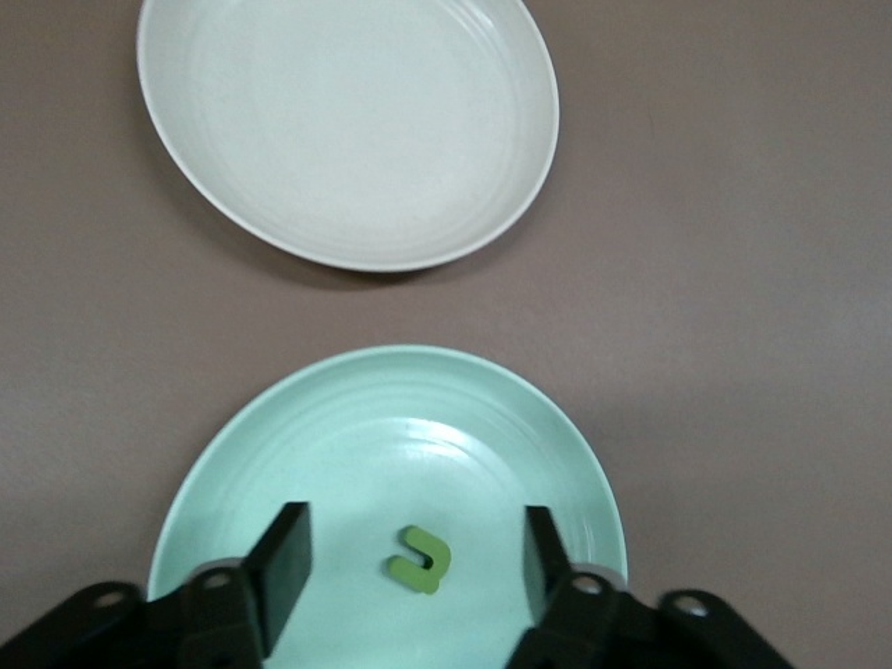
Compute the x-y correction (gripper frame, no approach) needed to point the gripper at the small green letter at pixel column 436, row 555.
Right by 4 mm / down by 38 mm.
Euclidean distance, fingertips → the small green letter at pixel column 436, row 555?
Approximately 79 mm.
